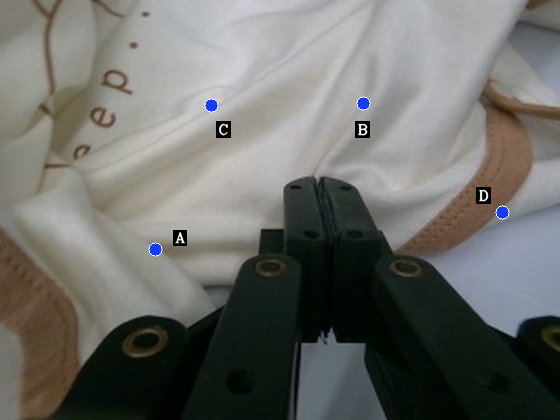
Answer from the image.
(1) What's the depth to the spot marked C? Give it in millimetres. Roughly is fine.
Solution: The camera sees the spot marked C at a depth of 123 millimetres.
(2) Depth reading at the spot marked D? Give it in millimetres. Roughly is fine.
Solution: The depth of the spot marked D is 108 millimetres.
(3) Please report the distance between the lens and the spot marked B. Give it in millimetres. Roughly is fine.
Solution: The distance between the camera and the spot marked B comes out to 122 millimetres.
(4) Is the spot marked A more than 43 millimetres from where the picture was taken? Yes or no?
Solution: yes
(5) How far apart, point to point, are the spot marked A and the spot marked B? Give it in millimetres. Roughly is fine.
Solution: The direct distance between the spot marked A and the spot marked B works out to 78 millimetres.
